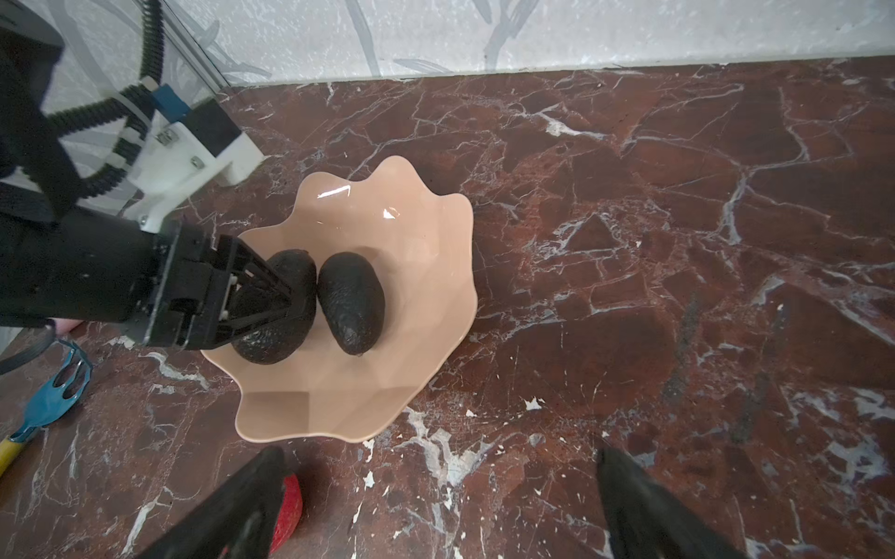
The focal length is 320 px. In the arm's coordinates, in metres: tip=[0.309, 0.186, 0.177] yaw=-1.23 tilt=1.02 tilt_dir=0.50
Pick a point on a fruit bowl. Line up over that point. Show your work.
Fruit bowl: pixel (327, 392)
Spot straight below the gripper: (492, 471)
Offset right in the image ≈ -0.129 m
Offset up in the image ≈ 0.056 m
Image right, in the arm's axes = (cos(yaw), sin(yaw)) = (cos(-1.23), sin(-1.23)) = (0.334, -0.942)
Image up, in the arm's axes = (-sin(yaw), cos(yaw)) = (0.942, 0.334)
Move = offset right × image right + offset up × image up = -0.129 × (0.334, -0.942) + 0.056 × (0.942, 0.334) = (0.010, 0.140) m
Target = tip + move = (0.309, 0.186) + (0.010, 0.140) = (0.319, 0.326) m
Distance to move = √(0.010² + 0.140²) = 0.140 m
Lined up already (within 0.02 m)? 0.140 ≥ 0.02, so no
